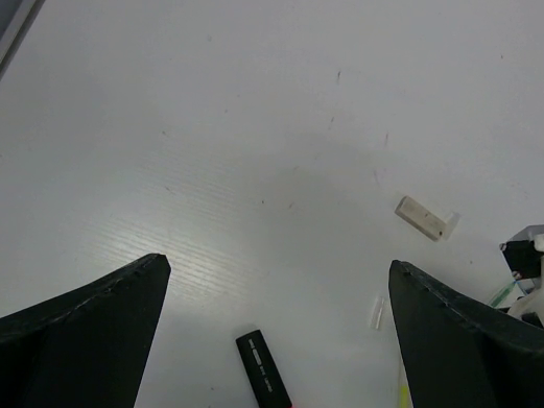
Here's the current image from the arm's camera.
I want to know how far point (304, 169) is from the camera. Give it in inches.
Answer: 16 in.
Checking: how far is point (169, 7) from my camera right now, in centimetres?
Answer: 43 cm.
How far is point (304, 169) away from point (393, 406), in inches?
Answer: 10 in.
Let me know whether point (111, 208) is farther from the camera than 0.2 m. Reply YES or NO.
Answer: YES.
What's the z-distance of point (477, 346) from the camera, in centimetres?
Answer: 7 cm.
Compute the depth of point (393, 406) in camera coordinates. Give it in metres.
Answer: 0.38 m.
